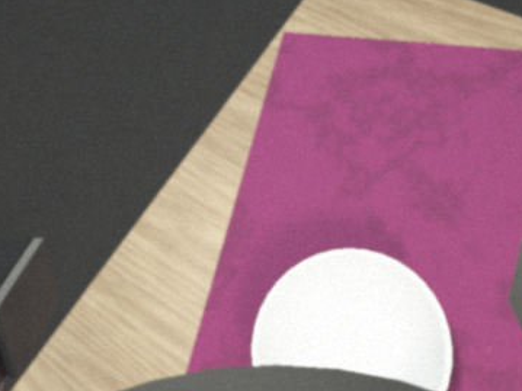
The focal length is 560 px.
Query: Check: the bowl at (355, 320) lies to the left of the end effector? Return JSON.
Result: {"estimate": false}
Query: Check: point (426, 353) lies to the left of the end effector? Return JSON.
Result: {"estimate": false}
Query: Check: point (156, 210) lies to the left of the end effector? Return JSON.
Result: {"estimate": true}
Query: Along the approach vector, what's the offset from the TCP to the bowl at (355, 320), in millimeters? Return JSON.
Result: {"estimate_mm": 171}
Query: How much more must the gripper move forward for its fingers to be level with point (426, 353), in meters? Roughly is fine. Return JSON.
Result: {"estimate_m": 0.14}
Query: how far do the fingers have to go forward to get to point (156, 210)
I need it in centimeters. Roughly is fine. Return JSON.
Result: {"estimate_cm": 26}
